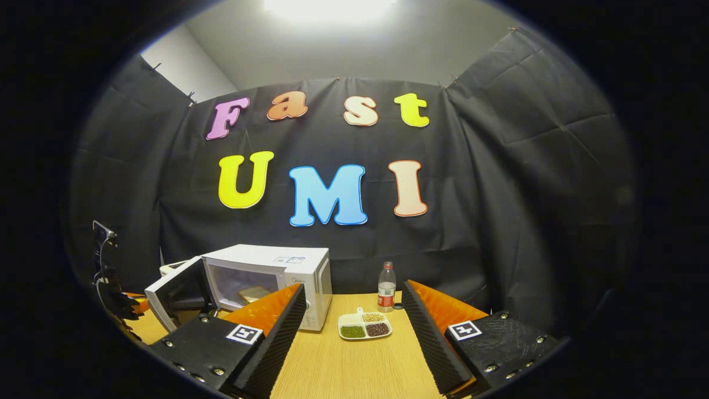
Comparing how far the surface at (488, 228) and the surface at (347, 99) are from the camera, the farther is the surface at (347, 99).
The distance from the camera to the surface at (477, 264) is 74.6 centimeters.
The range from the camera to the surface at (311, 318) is 42.0 centimeters.
